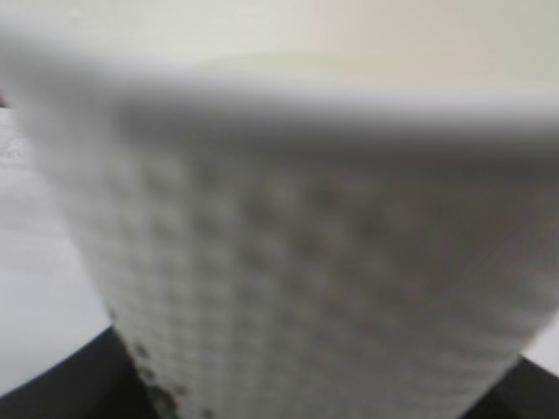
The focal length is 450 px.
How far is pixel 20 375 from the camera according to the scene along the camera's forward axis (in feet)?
0.649

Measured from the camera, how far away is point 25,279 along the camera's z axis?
0.766 feet

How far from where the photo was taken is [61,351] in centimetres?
20.8

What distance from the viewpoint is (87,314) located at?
8.69 inches

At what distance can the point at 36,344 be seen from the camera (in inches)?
8.17

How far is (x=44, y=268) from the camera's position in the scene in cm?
24.0

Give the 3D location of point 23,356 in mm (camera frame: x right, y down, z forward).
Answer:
(-113, 65, 203)

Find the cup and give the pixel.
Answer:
[302, 256]

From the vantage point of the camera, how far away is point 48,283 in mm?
233

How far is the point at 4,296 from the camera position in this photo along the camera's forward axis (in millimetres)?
225

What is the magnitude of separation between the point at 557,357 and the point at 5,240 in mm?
292

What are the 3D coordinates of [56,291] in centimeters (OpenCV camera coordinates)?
(-11.1, 4.1, 22.9)
